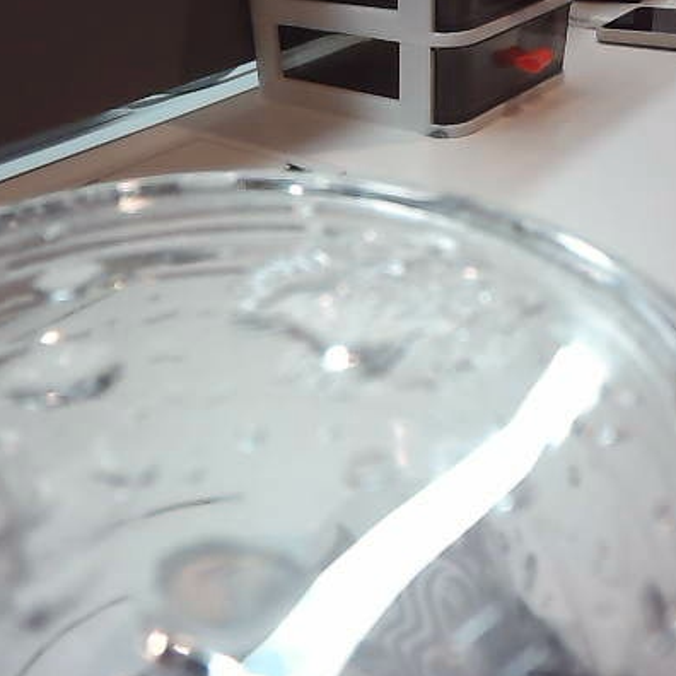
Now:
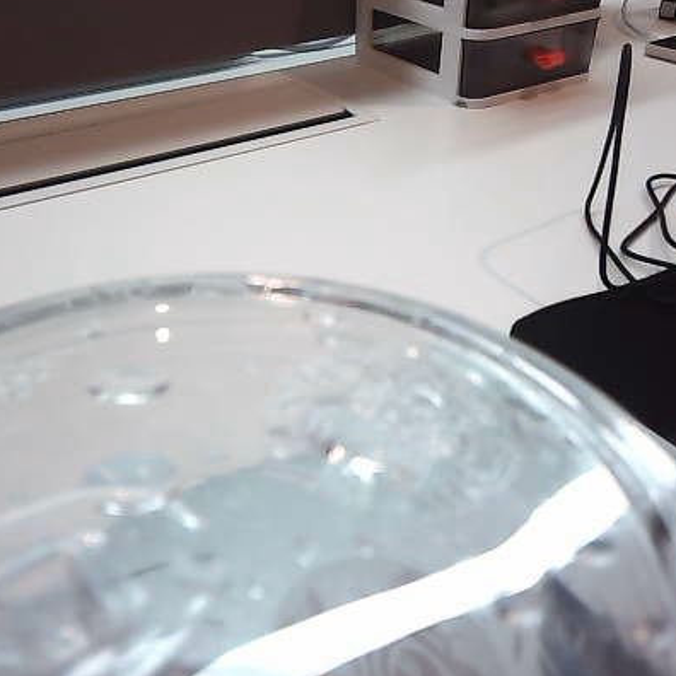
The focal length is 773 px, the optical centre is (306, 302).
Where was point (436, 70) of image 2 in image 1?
[393, 95]
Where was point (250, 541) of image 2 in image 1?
out of view
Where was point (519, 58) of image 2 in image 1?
[499, 64]
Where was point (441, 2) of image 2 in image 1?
[391, 2]
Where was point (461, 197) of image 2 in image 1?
[547, 275]
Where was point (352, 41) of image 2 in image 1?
[246, 71]
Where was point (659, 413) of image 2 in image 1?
out of view
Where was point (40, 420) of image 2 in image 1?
out of view
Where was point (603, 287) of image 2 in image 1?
out of view
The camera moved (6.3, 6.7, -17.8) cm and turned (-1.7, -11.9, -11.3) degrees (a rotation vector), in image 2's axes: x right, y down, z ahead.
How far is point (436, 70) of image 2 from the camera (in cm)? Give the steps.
Same point in image 1: (393, 95)
Lens distortion: small
Without the rotation = (393, 95) rotated by (1.7, 11.9, 11.3) degrees = (607, 98)
Shift in x = 607 - 436 = 171 px
Pixels from centre = 607 - 306 = 301 px
Depth = (focal length * move right - pixels from centre * move ahead) / shift = (773 * 6.3 - 301 * (-17.8)) / 171 = (4869.9 - (-5357.8)) / 171 = 10227.7 / 171 = 59.8 cm
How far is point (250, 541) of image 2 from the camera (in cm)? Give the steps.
Same point in image 1: out of view, so can't triangulate
Depth by eye ≈ 22.5 cm
